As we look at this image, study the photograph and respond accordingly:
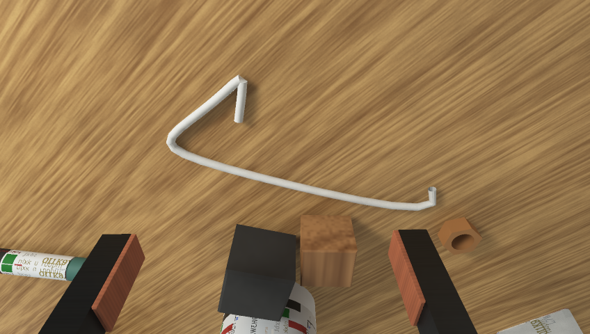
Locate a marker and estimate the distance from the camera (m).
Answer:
(40,264), 0.202 m

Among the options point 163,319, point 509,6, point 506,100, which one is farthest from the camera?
point 163,319

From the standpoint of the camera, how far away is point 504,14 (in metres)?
0.135

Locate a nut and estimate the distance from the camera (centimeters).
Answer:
(460,241), 19.9 centimeters

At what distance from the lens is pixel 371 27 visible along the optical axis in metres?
0.138

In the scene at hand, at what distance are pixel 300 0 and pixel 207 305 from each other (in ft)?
0.705

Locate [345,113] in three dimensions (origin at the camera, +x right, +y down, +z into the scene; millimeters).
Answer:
(25, -26, 159)

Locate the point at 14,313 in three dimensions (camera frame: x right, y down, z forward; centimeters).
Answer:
(-21.6, 11.3, 25.0)

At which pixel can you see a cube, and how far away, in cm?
(327, 251), 17.0 cm

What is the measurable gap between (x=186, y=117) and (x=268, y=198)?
6.4 centimetres

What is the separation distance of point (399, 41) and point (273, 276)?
0.129 metres

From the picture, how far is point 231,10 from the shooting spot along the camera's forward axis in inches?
5.31

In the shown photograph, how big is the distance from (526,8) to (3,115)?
0.245 metres

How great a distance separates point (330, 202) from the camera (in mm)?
189

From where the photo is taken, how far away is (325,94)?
154 mm

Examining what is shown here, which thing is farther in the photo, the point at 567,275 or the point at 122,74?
the point at 567,275

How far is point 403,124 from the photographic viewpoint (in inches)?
6.38

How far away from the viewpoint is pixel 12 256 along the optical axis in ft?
0.665

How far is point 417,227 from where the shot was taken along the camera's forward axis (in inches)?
7.83

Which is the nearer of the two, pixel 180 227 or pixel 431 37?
pixel 431 37
